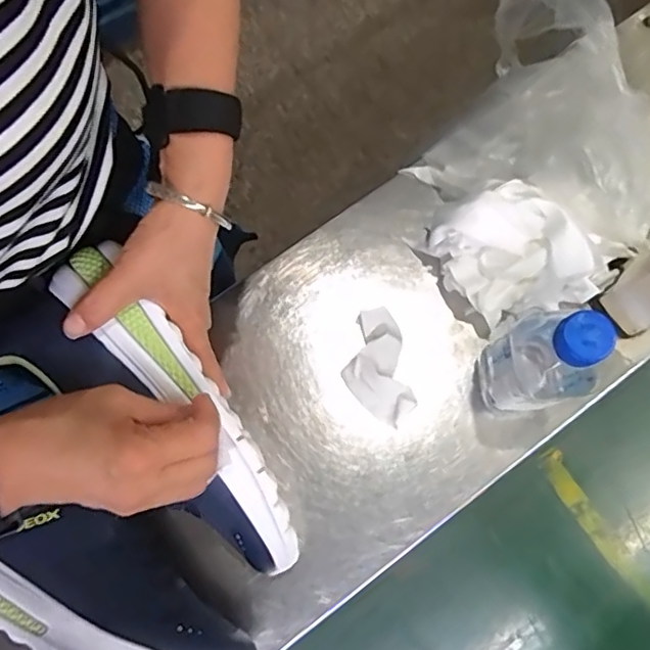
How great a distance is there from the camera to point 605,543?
1.614 ft

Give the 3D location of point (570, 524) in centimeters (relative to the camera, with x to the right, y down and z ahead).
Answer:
(20.7, 16.9, 49.6)

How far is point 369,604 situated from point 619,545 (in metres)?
0.21

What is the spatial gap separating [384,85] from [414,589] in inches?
47.51

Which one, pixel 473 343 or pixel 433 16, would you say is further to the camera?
pixel 433 16

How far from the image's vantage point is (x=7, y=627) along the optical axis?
37.7cm

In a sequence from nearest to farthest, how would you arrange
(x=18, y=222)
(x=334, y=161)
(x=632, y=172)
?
(x=18, y=222), (x=632, y=172), (x=334, y=161)

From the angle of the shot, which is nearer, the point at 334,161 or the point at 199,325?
the point at 199,325

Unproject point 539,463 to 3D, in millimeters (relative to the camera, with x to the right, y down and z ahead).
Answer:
(186, 120, 511)

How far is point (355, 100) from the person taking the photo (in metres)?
1.38

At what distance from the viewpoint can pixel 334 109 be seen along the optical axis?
136.9 centimetres

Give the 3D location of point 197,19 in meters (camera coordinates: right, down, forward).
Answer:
(-0.072, -0.173, 0.333)

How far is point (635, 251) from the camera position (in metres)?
0.49

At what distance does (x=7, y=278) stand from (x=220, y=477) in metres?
0.17

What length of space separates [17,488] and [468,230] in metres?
0.36

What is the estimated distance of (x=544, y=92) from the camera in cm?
53.0

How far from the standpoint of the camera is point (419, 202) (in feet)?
1.84

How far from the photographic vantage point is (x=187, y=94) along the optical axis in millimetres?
335

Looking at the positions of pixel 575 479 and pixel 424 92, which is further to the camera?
pixel 424 92

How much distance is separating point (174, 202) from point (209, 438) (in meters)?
0.14

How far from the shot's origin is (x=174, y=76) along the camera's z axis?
33.5cm

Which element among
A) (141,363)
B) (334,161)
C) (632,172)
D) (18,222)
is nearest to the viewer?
(18,222)

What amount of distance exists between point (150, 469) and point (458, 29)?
58.07 inches
